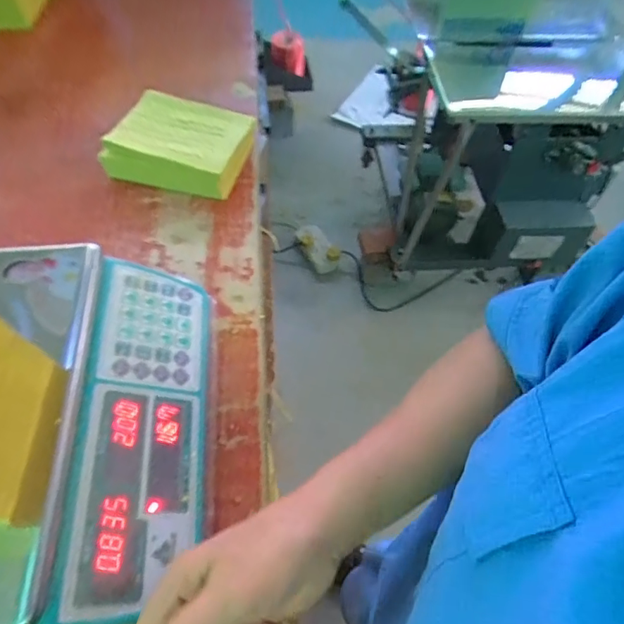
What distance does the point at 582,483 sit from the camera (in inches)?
8.04

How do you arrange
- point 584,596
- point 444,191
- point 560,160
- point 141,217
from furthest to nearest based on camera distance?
1. point 444,191
2. point 560,160
3. point 141,217
4. point 584,596

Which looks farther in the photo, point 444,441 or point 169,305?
point 169,305

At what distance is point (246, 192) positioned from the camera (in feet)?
1.994

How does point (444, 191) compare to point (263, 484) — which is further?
point (444, 191)

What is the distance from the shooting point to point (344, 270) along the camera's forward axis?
5.287 feet

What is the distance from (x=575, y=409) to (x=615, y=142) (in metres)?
1.264

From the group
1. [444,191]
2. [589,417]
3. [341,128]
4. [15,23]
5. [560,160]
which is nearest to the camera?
[589,417]

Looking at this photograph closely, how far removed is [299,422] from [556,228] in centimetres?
92.3

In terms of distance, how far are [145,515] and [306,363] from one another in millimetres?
1181

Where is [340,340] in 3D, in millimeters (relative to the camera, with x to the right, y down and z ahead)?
(95, 95, 1587)

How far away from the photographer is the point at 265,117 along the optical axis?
5.088 ft

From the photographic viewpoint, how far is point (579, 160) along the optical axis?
126.7cm

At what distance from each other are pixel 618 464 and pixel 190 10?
35.04 inches

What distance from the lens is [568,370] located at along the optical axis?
237 millimetres

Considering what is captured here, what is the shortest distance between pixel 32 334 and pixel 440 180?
4.012 feet

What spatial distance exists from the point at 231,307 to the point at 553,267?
1.302 m

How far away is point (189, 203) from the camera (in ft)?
1.963

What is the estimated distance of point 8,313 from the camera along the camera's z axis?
388 millimetres

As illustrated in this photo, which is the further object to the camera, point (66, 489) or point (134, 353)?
point (134, 353)

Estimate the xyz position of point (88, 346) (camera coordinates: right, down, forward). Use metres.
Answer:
(-0.182, 0.028, 0.387)

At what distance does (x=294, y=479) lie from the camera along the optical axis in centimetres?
133.8

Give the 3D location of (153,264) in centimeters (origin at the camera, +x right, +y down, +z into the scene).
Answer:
(-18.1, -5.4, 54.2)
